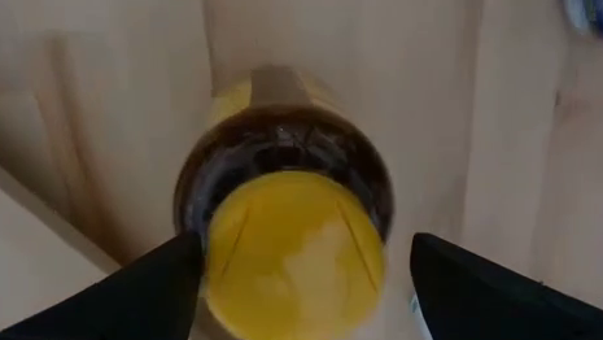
So how far away from us is the yellow-capped amber bottle at pixel [292, 256] in this picture (centimeters)? Roughly is fine. Answer in JSON.
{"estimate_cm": 10}
What is the depth value of the yellow cap at pixel [234, 262] (centimeters)? Roughly is fine. Answer in JSON.
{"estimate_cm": 10}
closer one? the spot at [88, 64] / the spot at [317, 152]
Answer in JSON.
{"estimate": "spot at [317, 152]"}
Determine the distance from the spot at [88, 64] to the yellow cap at pixel [234, 262]. [centimeters] Roughly is fine. Answer in JSON.
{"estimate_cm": 16}
From the camera's point of view, is the spot at [210, 277] more than 5.2cm away? Answer in JSON.
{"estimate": true}
Depth estimate for the spot at [335, 38], please. [centimeters] Roughly is fine. Answer in JSON.
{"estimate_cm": 22}
Measured from the camera, is the spot at [285, 262] farther than the spot at [68, 13]? Answer in JSON.
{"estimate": false}
